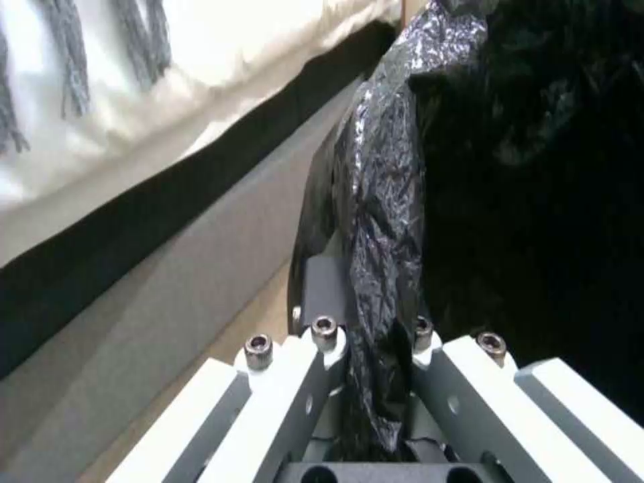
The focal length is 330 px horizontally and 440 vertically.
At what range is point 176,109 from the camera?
0.345 meters

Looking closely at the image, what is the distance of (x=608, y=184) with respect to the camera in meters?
0.178

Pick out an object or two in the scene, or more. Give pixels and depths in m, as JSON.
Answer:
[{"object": "crinkled black bag", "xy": [390, 174], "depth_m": 0.104}]

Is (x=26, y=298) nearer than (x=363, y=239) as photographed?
No

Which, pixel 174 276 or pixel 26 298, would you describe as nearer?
pixel 26 298

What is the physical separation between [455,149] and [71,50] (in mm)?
281

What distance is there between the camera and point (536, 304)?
219 millimetres

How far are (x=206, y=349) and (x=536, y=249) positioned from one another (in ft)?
1.646

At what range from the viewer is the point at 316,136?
762mm

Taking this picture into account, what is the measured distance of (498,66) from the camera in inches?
5.93

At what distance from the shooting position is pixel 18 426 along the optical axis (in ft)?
1.142

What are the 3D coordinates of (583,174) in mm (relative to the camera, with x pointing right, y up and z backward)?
(145, 29, -182)

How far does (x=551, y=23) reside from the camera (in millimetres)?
146

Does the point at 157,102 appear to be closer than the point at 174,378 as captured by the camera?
Yes

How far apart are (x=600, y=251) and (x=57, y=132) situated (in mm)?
377

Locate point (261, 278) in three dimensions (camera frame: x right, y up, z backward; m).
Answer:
(-0.121, -0.050, -0.652)

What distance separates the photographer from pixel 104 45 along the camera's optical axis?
0.272 m

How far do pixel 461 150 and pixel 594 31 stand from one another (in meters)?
0.065
